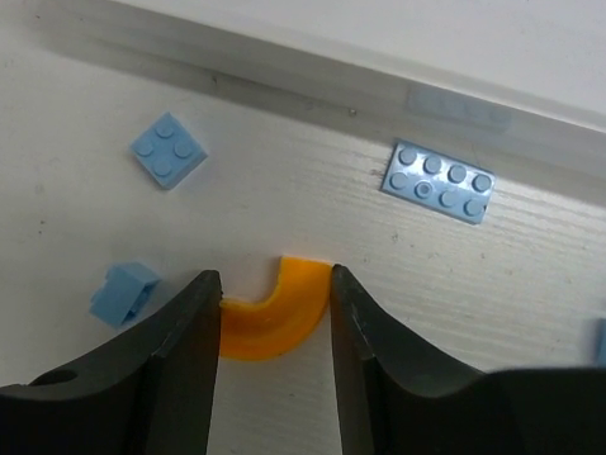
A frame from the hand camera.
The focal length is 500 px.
Q: Who is nearer to the camera, point 450,366 or point 12,170?
A: point 450,366
Q: Give the depth of point 413,238 relative to the camera. Give it in centimetres.
A: 15.3
Q: point 552,306 vs point 361,309, which is further away
A: point 552,306
Q: From where this photo was taken, how far away is point 531,36 (centimetres)?
A: 15.1
